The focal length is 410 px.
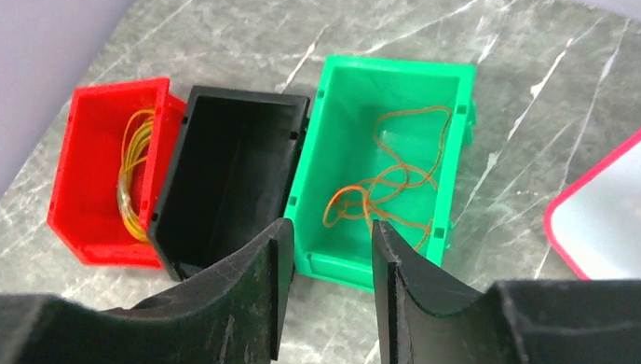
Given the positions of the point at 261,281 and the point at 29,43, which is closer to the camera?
the point at 261,281

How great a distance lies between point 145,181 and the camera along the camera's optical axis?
37.1 cm

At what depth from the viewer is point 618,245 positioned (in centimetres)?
26.2

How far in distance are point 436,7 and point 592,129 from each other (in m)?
0.185

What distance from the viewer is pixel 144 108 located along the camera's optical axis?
443mm

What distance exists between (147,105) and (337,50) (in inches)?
8.19

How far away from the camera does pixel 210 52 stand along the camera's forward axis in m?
0.483

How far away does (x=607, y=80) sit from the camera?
321mm

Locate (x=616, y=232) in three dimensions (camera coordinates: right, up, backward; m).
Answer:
(0.202, -0.035, -0.261)

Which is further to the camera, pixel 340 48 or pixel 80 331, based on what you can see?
pixel 340 48

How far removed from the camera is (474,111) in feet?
0.956

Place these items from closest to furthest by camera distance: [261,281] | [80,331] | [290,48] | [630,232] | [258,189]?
[80,331] < [261,281] < [630,232] < [258,189] < [290,48]

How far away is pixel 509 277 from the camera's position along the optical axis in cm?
32.0

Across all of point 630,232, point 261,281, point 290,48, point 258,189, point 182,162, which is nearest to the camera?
point 261,281

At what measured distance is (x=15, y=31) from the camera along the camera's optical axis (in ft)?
1.616

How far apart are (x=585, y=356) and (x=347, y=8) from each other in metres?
0.445

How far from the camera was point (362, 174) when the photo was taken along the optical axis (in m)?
0.378

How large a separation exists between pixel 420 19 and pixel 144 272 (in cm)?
39.1

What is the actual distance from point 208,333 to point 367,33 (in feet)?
1.304

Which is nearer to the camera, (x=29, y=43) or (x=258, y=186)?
(x=258, y=186)

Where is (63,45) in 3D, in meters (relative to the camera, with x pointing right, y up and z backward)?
(-0.331, 0.177, -0.539)

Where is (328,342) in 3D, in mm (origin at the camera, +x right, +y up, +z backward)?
(7, -142, -360)

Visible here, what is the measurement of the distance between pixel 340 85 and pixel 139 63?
31.2cm
